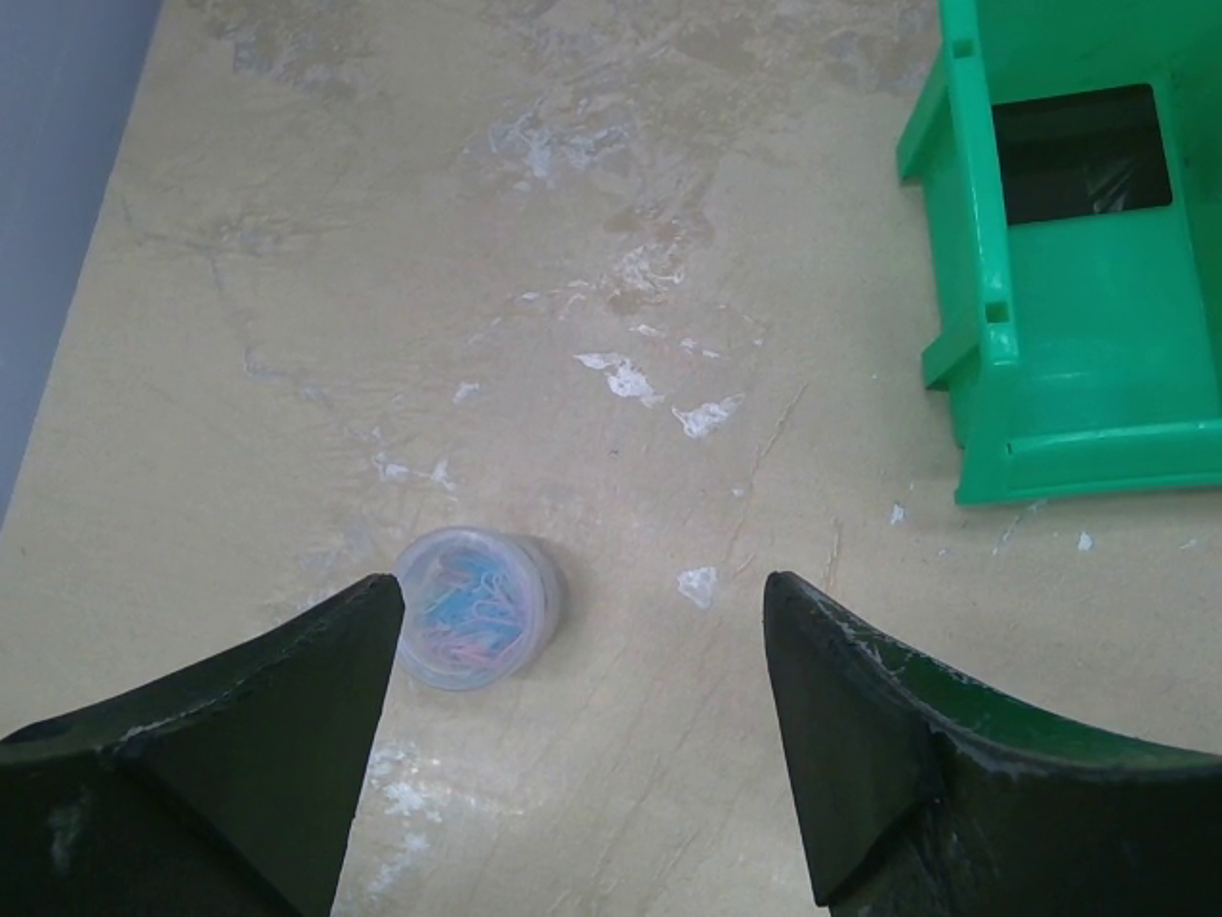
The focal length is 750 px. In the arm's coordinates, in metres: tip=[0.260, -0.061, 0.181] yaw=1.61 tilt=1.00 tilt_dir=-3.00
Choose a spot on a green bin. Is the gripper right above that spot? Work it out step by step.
Green bin: pixel (1062, 142)
Spot straight below the gripper: (660, 589)
Gap right in the picture: about 0.169 m
Gap up in the picture: about 0.181 m
Picture right, in the arm's axes = (cos(yaw), sin(yaw)) = (cos(1.61), sin(1.61)) = (-0.039, 0.999)
Picture up, in the arm's axes = (-sin(yaw), cos(yaw)) = (-0.999, -0.039)
Move = gap right * picture right + gap up * picture up = 0.169 * (-0.039, 0.999) + 0.181 * (-0.999, -0.039) = (-0.187, 0.162) m
New position = tip + move = (0.260, -0.061) + (-0.187, 0.162) = (0.073, 0.101) m
Length of the move = sqrt((-0.187)^2 + 0.162^2) = 0.247 m
Lined up (within 0.02 m)? 0.247 >= 0.02, so no
